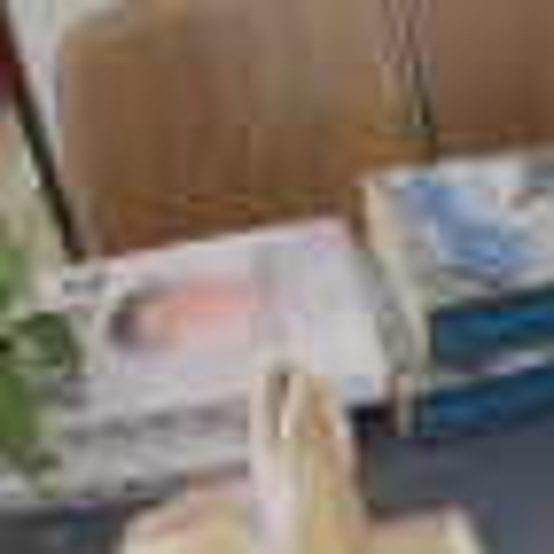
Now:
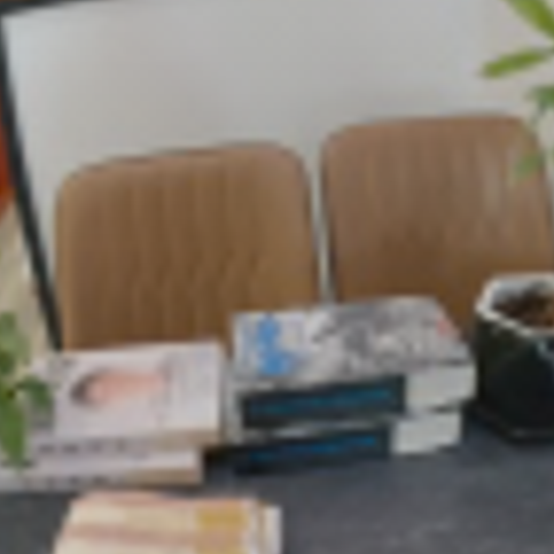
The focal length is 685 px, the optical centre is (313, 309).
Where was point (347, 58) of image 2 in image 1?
out of view
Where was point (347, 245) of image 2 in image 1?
[439, 92]
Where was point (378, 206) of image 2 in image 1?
[475, 40]
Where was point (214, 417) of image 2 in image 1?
[373, 351]
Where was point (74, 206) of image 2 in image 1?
[79, 64]
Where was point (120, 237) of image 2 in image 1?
[146, 98]
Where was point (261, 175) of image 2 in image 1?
[330, 0]
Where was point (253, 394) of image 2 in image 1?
[452, 304]
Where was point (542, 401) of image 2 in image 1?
out of view
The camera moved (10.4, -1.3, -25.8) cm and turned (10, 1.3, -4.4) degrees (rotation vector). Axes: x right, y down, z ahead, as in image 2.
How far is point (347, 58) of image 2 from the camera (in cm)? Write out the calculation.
Same point in image 1: out of view, so can't triangulate
Depth ~ 152.2 cm
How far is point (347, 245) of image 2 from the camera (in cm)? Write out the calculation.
Same point in image 1: (439, 92)
Lens distortion: too large to triangulate
Depth ~ 114.0 cm
